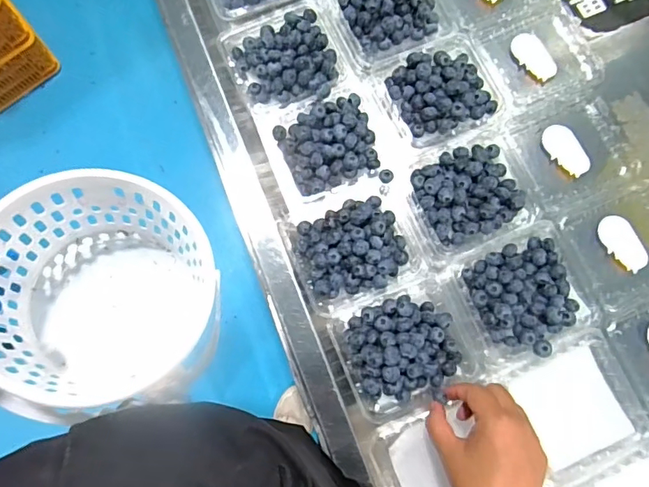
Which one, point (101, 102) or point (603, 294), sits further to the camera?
point (101, 102)

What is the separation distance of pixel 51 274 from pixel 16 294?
4.0 centimetres

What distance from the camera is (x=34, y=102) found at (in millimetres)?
1517

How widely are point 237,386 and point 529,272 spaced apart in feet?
3.130

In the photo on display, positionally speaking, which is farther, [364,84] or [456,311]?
[364,84]

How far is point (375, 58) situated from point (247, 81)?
149 mm

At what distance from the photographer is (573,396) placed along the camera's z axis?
1.736 feet

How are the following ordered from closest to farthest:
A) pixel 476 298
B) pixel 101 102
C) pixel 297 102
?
pixel 476 298
pixel 297 102
pixel 101 102

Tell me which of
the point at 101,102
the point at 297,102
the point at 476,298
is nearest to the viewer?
the point at 476,298

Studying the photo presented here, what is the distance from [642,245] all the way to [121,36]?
64.75 inches

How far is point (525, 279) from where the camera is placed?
1.612ft

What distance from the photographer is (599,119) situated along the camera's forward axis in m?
0.553

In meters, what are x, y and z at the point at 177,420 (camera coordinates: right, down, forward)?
(-0.107, 0.129, 0.350)

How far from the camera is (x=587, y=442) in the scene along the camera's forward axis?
515mm

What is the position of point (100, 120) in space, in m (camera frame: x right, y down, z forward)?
(-0.703, -0.386, 1.508)

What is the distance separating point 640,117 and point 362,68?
33.0 cm

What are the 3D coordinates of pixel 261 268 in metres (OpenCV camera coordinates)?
(-0.067, 0.027, 0.511)

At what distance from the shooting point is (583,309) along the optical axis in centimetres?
49.2

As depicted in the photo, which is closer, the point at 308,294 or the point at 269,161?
the point at 308,294

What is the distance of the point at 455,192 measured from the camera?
494mm

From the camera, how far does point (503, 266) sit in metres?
0.491

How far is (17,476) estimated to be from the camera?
29.7 cm

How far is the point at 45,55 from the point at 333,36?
4.300 ft
